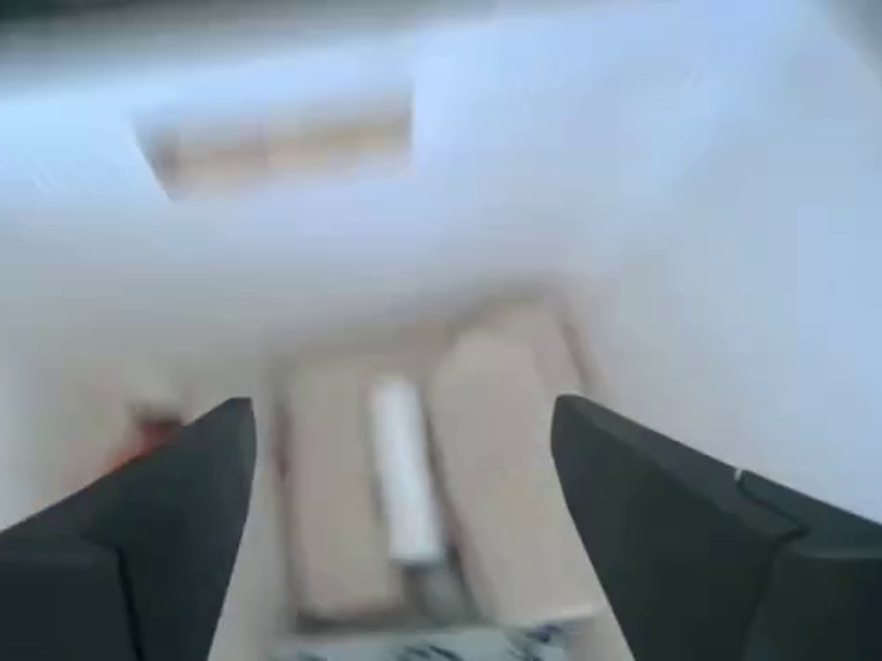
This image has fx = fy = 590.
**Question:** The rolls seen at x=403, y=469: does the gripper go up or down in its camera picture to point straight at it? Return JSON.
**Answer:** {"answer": "down"}

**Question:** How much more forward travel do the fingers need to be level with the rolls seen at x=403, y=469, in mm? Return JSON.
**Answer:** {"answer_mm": 124}

